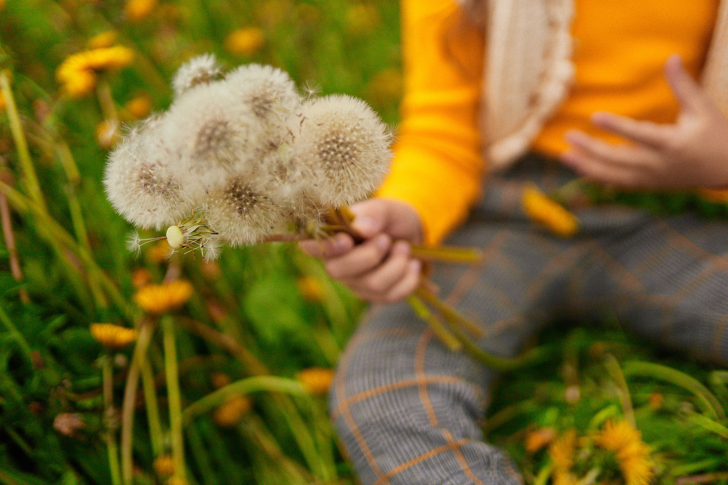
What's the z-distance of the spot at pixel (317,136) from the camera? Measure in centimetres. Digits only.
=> 23.8
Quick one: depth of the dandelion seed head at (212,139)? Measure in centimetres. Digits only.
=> 20.8
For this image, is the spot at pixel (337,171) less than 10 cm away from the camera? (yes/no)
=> no
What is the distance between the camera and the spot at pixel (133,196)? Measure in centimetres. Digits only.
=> 24.3
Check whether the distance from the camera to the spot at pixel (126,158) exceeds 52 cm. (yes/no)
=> no
